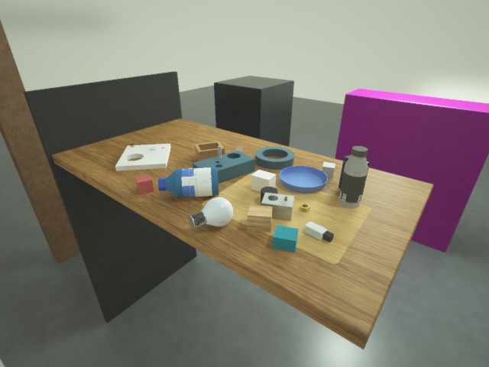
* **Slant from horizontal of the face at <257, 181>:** 89 deg
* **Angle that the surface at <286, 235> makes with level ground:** 1 deg
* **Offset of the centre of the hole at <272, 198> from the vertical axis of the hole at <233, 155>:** 23.8 cm
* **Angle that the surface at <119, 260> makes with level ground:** 90 deg
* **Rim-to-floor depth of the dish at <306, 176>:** 1.8 cm
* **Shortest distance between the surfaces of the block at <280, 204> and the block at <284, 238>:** 5.4 cm
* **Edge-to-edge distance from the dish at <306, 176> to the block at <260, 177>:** 1.8 cm
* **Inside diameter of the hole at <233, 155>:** 3.9 cm
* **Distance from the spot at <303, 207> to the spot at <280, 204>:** 6.4 cm
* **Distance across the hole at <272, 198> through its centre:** 2.2 cm
